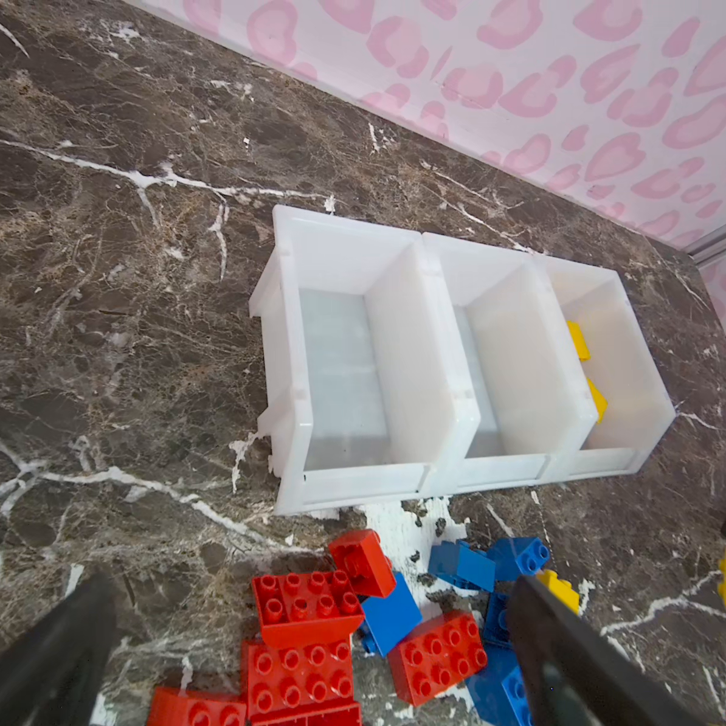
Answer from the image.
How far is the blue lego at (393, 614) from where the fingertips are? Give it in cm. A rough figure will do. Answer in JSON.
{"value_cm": 21}
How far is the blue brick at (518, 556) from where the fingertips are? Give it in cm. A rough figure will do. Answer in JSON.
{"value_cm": 26}
